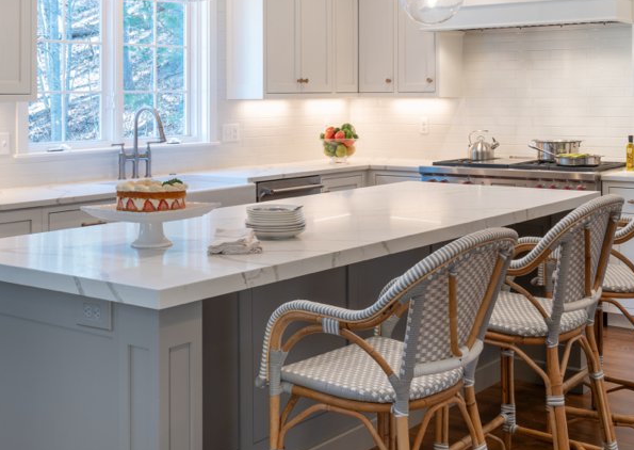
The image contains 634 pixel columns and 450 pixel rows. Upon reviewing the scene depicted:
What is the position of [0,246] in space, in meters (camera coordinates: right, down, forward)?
(-0.92, 0.06, 2.94)

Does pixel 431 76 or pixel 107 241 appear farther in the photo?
pixel 431 76

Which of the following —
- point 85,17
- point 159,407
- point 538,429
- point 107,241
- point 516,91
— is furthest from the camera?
point 516,91

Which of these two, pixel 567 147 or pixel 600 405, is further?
pixel 567 147

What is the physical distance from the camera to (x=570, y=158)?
19.0 feet

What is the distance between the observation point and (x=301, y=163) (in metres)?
6.88

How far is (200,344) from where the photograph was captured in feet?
8.12

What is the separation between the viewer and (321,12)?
21.9 feet

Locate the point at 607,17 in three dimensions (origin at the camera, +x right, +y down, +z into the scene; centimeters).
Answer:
(168, -119, 571)

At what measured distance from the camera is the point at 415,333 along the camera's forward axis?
2301mm

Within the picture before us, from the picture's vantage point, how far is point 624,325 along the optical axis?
5.91 metres

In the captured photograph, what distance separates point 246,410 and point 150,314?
3.15ft

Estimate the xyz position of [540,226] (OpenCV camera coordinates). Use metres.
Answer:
(1.04, 0.01, 4.61)

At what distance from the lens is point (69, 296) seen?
259cm

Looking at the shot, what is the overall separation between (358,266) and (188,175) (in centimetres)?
247

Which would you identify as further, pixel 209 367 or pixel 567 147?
pixel 567 147

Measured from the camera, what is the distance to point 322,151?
24.0 feet

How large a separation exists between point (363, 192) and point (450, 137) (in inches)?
105

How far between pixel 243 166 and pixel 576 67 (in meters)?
2.26

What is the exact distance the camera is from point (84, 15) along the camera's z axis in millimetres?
5641

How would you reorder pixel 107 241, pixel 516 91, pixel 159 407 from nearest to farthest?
pixel 159 407
pixel 107 241
pixel 516 91

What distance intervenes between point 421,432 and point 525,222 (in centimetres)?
227

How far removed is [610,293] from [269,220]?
1.37m
